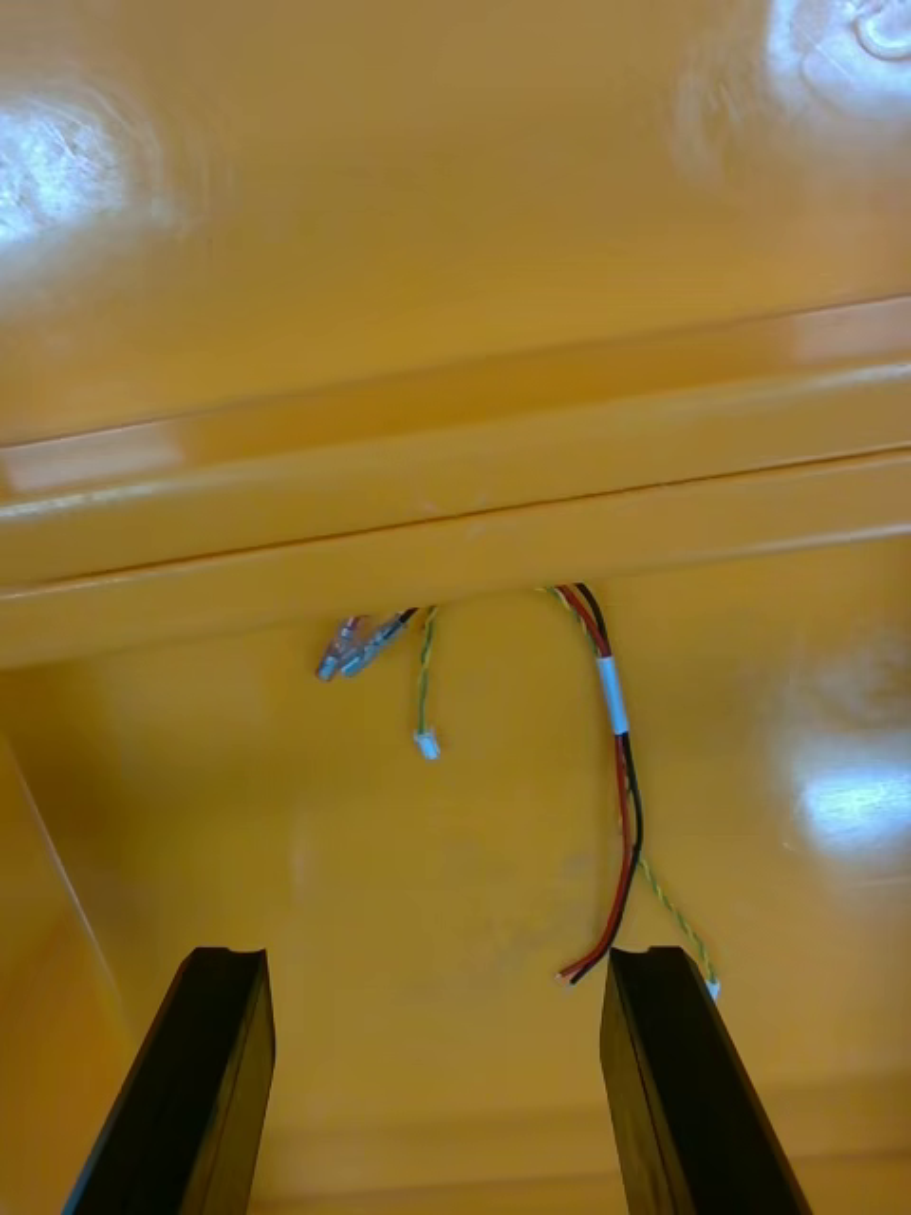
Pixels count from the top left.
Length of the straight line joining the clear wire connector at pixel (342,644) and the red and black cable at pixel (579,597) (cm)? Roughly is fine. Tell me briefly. Best guess: 7 cm.
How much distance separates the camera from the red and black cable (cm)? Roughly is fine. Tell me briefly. Looks like 20 cm.
